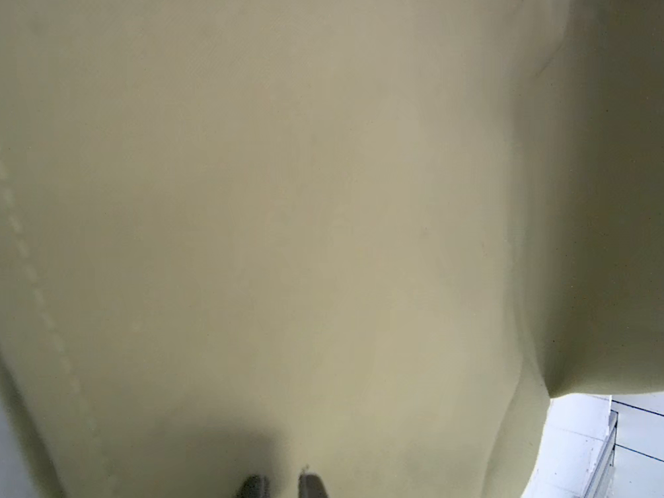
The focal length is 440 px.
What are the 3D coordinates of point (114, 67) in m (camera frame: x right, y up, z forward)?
(-0.031, 0.024, 0.059)

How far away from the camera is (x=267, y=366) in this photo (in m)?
0.09

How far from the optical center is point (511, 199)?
186 millimetres

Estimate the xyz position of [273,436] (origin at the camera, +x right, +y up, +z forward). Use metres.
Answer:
(-0.013, -0.038, 0.096)

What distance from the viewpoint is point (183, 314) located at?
0.247ft

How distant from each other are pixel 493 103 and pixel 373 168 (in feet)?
0.24

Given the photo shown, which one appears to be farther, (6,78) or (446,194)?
(446,194)

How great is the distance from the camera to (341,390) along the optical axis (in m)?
0.11

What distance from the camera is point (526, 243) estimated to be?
0.21 m

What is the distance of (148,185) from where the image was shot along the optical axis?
0.07 m

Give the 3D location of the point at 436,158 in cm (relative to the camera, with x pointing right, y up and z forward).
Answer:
(2.8, 2.4, 13.2)

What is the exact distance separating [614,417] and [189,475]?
0.73 metres

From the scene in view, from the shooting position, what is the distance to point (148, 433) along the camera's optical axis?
0.07 meters

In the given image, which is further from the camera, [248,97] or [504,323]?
[504,323]

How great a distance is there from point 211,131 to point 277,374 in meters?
0.05

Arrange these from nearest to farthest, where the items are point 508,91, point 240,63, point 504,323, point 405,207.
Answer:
point 240,63
point 405,207
point 508,91
point 504,323

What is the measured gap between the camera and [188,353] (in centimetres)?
7.7

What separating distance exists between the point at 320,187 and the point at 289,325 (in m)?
0.03

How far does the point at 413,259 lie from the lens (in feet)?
0.42

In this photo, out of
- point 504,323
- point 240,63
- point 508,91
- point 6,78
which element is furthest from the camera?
point 504,323

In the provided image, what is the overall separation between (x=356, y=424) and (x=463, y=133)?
8.7 centimetres

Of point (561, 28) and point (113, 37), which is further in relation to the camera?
point (561, 28)

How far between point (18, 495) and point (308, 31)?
88 mm
